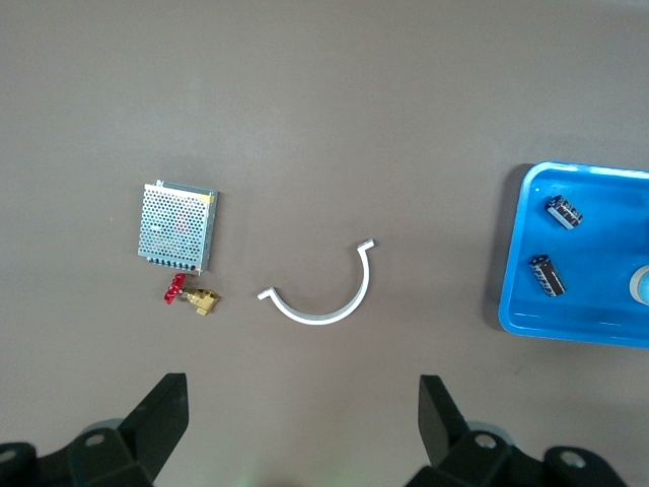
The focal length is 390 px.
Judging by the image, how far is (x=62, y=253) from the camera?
2.078 ft

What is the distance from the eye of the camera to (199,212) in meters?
0.58

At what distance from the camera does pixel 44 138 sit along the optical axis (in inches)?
23.76

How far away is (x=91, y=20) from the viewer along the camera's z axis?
22.56 inches

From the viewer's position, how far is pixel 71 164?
609 mm

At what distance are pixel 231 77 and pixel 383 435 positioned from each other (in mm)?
629

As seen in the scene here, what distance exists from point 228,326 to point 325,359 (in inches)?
6.62

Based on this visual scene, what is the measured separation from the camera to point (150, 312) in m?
0.65

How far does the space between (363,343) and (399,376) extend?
8.4 cm

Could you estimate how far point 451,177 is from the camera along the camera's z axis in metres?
0.59

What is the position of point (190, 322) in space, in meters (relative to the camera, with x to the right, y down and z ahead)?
(-0.227, 0.122, 0.647)

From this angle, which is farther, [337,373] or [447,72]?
[337,373]

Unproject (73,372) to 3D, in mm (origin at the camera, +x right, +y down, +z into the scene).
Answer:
(-436, 214, 668)

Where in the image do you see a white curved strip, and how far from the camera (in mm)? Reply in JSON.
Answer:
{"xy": [320, 320], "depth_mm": 617}

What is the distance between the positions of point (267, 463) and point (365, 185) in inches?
20.03

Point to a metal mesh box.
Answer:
(178, 226)

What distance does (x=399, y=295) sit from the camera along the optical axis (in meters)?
0.63

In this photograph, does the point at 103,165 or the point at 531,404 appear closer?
the point at 103,165

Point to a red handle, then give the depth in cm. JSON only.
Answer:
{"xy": [174, 288], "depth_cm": 60.3}
